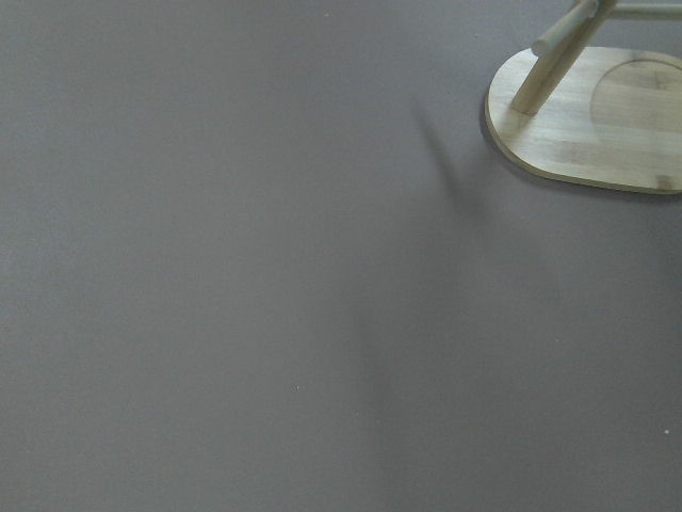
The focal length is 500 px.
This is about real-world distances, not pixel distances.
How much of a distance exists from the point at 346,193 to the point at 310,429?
0.190 meters

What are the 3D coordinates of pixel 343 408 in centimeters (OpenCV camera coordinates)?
(0.2, 11.2, 37.3)

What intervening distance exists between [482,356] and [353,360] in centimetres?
10.0

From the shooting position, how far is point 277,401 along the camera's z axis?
0.373 metres

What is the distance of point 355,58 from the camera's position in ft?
1.485

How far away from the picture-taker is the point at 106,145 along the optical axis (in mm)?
423

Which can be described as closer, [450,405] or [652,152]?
[450,405]

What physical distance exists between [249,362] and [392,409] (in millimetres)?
114

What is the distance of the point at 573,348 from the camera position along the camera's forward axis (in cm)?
39.0

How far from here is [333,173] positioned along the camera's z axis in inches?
16.64

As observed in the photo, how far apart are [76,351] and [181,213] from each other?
0.133 metres

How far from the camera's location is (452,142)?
1.421 feet

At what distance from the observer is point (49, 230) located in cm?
40.2

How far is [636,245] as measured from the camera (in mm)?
413

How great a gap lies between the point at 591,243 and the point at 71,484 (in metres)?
0.442

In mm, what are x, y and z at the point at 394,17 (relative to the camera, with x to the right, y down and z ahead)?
(50, -226, 465)

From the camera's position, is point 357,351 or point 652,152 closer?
point 357,351

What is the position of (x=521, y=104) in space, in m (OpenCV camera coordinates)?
(0.155, -0.133, 0.427)

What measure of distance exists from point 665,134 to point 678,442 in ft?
0.843

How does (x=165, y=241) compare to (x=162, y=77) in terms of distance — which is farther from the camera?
(x=162, y=77)

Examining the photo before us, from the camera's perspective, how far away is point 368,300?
15.55 inches
